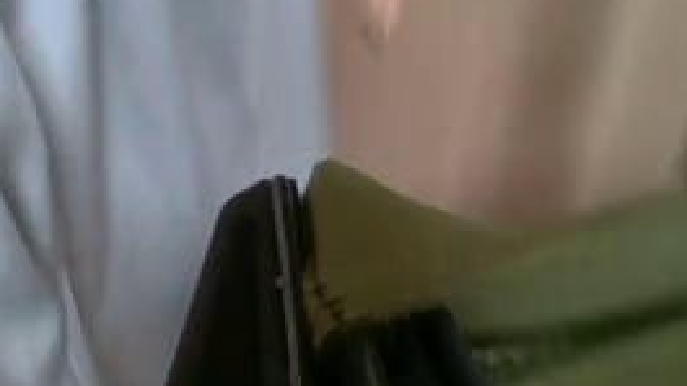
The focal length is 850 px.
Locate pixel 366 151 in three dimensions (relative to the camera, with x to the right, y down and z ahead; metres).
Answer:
(0.018, -0.037, 0.784)

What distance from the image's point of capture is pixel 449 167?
841 mm

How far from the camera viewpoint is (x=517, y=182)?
89.7cm

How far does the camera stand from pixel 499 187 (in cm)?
88.7

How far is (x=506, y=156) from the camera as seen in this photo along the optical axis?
864 mm

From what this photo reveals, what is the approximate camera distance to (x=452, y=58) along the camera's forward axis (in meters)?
0.757

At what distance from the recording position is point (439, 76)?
30.05 inches

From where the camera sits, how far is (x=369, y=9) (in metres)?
0.690

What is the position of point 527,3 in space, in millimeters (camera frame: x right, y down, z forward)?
(152, -160, 753)

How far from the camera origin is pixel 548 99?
2.745ft

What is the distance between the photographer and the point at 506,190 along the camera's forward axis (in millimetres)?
892
